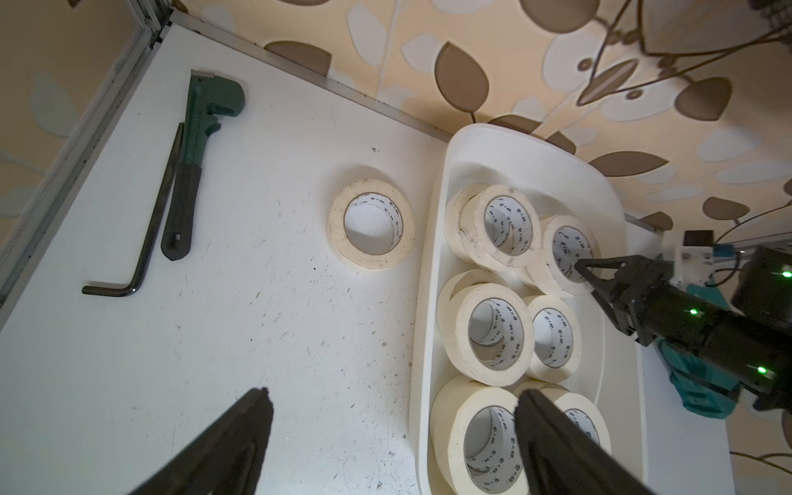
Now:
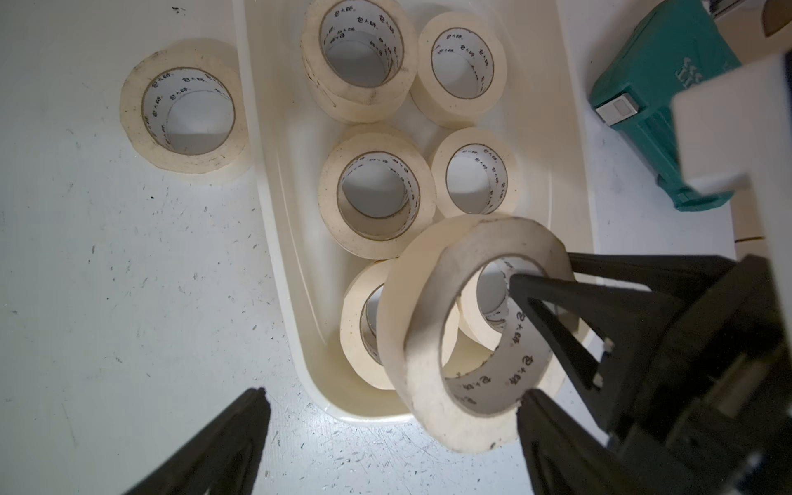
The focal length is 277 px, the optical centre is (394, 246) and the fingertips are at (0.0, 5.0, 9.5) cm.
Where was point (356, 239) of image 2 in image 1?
[475, 362]
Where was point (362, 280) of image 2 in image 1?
[474, 398]
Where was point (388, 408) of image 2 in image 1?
out of view
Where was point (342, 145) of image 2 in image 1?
[479, 287]
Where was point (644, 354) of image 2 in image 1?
out of view
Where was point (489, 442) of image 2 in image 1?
out of view
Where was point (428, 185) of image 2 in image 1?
[530, 336]
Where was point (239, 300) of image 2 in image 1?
[348, 376]
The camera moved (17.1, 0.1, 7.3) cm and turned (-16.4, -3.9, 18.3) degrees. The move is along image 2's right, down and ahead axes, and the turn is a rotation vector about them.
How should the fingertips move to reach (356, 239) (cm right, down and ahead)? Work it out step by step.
Match in image 1: (475, 362)
Lens distortion: small
With the camera's turn undone = (475, 362) rotated by (16.4, 3.9, -18.3) degrees = (509, 247)
Parallax in x = 509 − 356 = 153 px
Pixels from centre = 509 − 394 = 115 px
Depth = (focal length × move right − pixels from centre × move ahead) ÷ parallax = (277 × 17.1 − 115 × 7.3) ÷ 153 = (4736.7 − 839.5) ÷ 153 = 3897.2 ÷ 153 = 25.5 cm
Right of the camera = (x − centre x) × depth ÷ focal length = (356 − 394) × 25.5 ÷ 277 = -3.5 cm
Down from the camera = (y − centre y) × depth ÷ focal length = (239 − 246) × 25.5 ÷ 277 = -0.6 cm
From the fingertips = (right, down, depth) − fingertips = (-3.5, -0.6, 25.5) − (0.0, 5.0, 9.5) = (-3.5, -5.6, 16.0) cm
Is that point where the fingertips would close? no
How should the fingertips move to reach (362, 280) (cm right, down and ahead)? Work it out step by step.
Match in image 1: (474, 398)
Lens distortion: small
With the camera's turn undone = (474, 398) rotated by (16.4, 3.9, -18.3) degrees = (515, 278)
Parallax in x = 515 − 362 = 153 px
Pixels from centre = 515 − 394 = 121 px
Depth = (focal length × move right − pixels from centre × move ahead) ÷ parallax = (277 × 17.1 − 121 × 7.3) ÷ 153 = (4736.7 − 883.3) ÷ 153 = 3853.4 ÷ 153 = 25.2 cm
Right of the camera ≈ -2.9 cm
Down from the camera ≈ 2.9 cm
From the fingertips = (right, down, depth) − fingertips = (-2.9, 2.9, 25.2) − (0.0, 5.0, 9.5) = (-2.9, -2.1, 15.7) cm
Is that point where the fingertips would close? no
